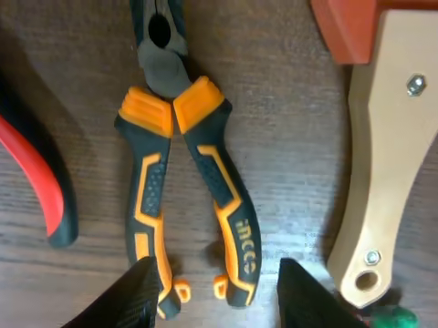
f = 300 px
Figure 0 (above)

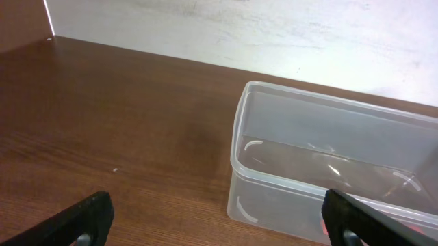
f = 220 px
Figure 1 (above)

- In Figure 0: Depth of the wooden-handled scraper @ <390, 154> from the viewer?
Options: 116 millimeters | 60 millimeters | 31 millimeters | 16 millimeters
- 116 millimeters
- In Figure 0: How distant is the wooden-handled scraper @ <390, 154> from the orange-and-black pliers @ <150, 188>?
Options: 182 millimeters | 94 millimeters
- 94 millimeters
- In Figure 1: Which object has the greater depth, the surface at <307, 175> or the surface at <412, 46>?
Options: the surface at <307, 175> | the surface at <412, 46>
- the surface at <412, 46>
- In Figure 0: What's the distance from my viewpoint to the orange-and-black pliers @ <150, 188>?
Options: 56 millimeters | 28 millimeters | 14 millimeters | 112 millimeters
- 112 millimeters
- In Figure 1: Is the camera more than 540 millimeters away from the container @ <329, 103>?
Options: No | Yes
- No
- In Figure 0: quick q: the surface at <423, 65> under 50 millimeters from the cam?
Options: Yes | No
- No
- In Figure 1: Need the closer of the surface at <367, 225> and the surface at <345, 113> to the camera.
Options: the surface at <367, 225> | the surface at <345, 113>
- the surface at <367, 225>
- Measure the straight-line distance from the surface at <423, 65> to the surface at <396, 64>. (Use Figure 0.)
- 10 millimeters
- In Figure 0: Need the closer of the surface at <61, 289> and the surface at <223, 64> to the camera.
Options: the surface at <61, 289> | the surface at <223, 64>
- the surface at <223, 64>
